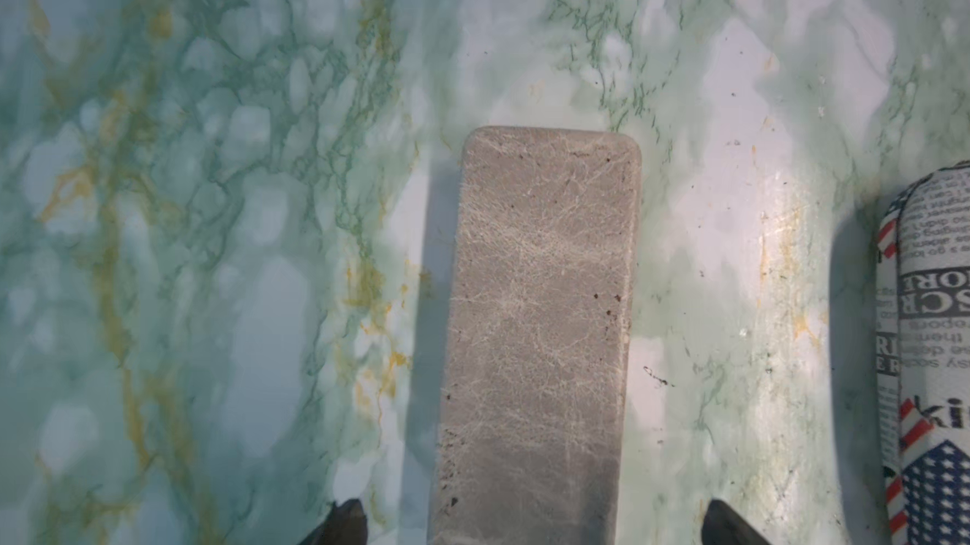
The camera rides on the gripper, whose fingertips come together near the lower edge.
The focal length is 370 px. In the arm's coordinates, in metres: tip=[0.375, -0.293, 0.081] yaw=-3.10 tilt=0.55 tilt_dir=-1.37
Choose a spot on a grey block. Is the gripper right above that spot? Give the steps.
Grey block: pixel (522, 505)
Going straight down, the gripper lands at: (537, 470)
Offset right in the picture: about -0.005 m
Offset up in the picture: about -0.012 m
Picture right, in the arm's axes = (cos(yaw), sin(yaw)) = (cos(-3.10), sin(-3.10)) = (-0.999, -0.042)
Picture up, in the arm's axes = (-sin(yaw), cos(yaw)) = (0.042, -0.999)
Move = offset right * picture right + offset up * picture up = -0.005 * (-0.999, -0.042) + (-0.012) * (0.042, -0.999) = (0.004, 0.012) m
New position = tip + move = (0.375, -0.293) + (0.004, 0.012) = (0.379, -0.281) m
Distance to move = sqrt(0.004^2 + 0.012^2) = 0.013 m
Lined up (within 0.02 m)? 0.013 < 0.02, so yes
